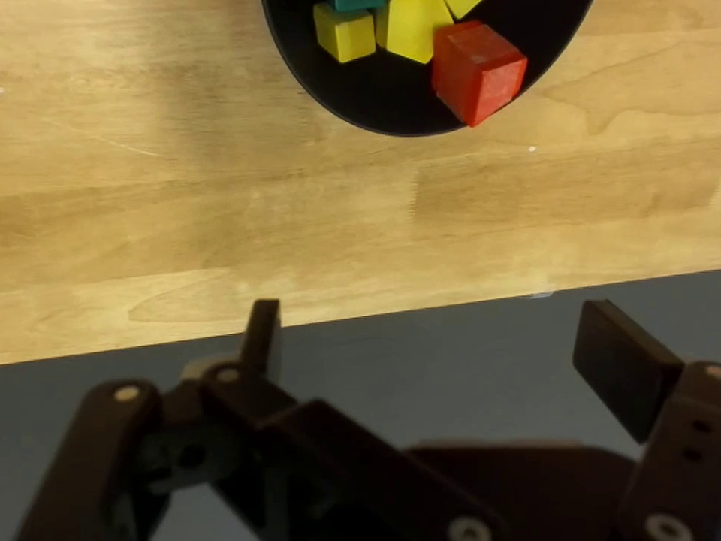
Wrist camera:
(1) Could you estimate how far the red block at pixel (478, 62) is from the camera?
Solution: 27.5 centimetres
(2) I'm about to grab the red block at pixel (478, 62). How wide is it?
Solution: 5.4 centimetres
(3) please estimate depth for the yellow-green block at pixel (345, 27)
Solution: 29.4 centimetres
